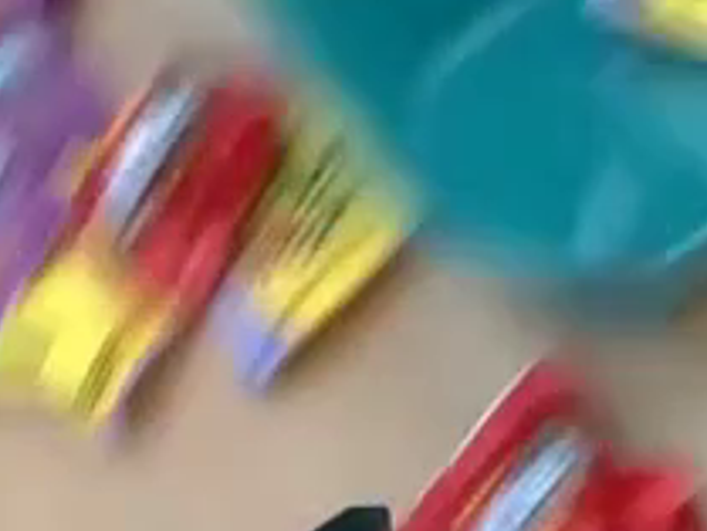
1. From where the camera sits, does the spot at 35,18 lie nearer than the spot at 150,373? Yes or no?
no
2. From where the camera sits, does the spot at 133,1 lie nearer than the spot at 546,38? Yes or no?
no
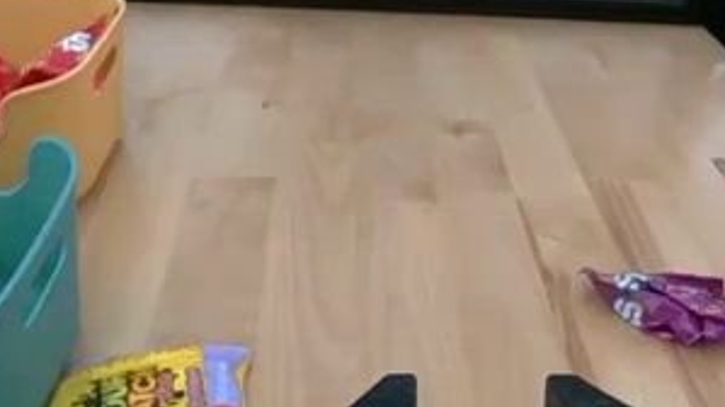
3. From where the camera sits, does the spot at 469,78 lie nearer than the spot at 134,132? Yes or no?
no
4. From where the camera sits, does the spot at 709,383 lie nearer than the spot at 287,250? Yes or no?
yes
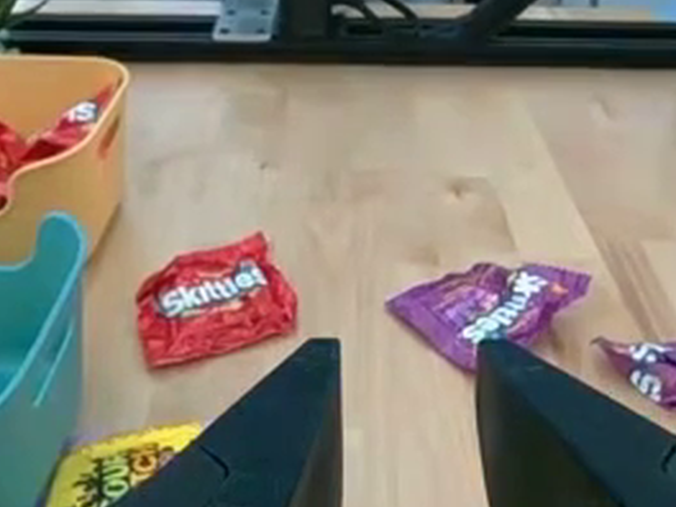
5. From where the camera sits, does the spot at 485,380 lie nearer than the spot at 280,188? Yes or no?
yes
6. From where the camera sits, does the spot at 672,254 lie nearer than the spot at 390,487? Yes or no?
no
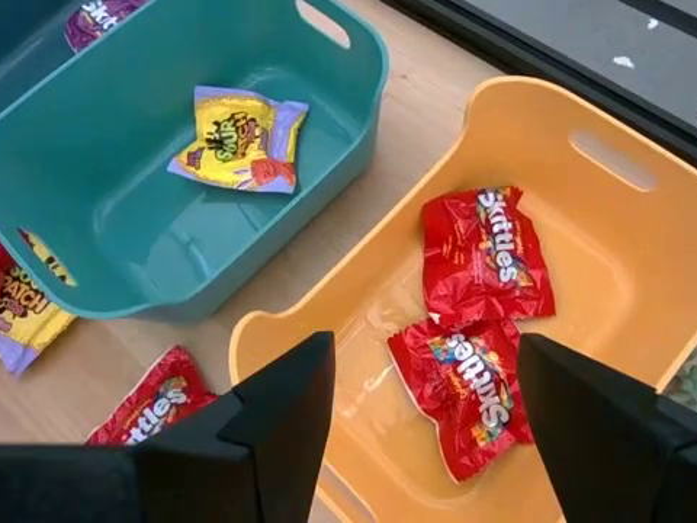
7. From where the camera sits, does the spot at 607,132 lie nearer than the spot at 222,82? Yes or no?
yes
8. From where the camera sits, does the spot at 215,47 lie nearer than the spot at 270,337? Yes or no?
no
